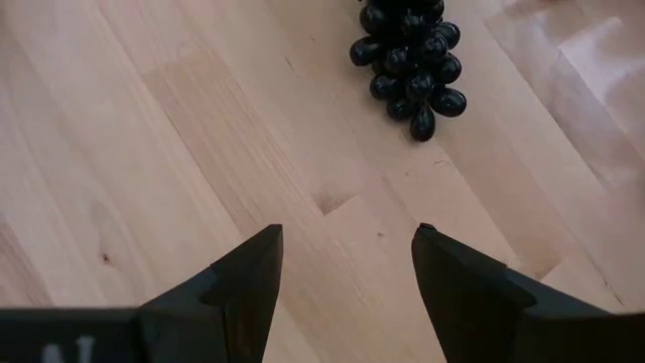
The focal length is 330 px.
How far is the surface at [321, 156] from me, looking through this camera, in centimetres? The surface at [321, 156] has a depth from the camera of 20.6 centimetres.
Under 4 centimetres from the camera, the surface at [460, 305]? No
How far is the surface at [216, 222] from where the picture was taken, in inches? Measured from the camera, the surface at [216, 222] is 7.4 inches away.
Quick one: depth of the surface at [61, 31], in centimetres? Seen from the camera, the surface at [61, 31] lies at a depth of 19.4 centimetres.
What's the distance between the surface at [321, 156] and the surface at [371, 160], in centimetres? The vector from the surface at [321, 156] to the surface at [371, 160] has a length of 3.3 centimetres.
